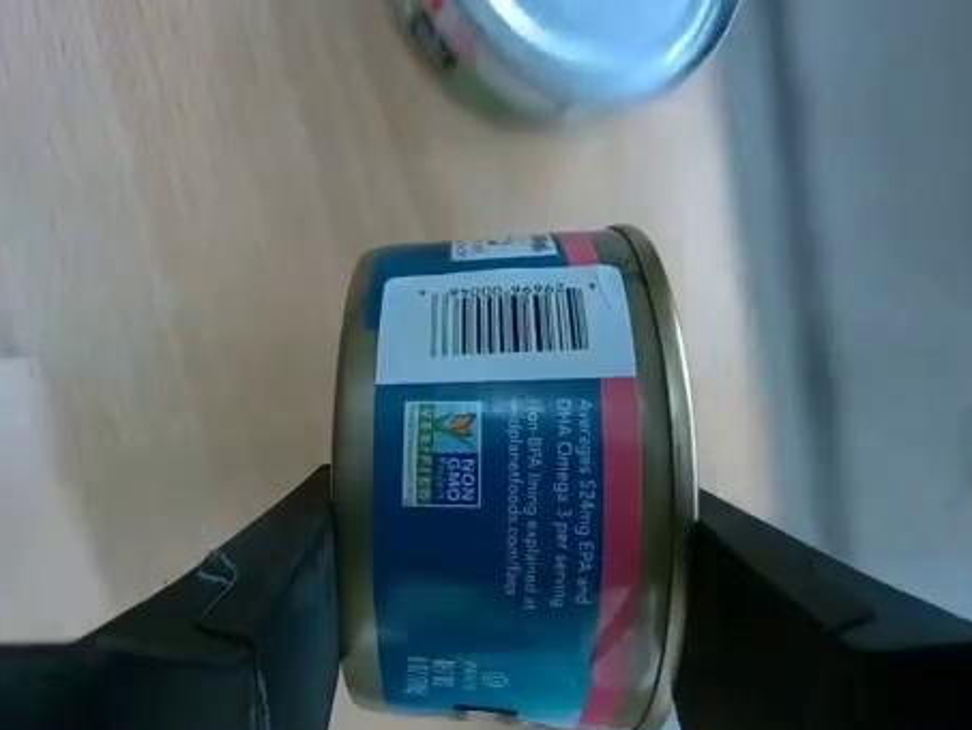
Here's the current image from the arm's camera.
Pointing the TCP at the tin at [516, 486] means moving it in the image up.
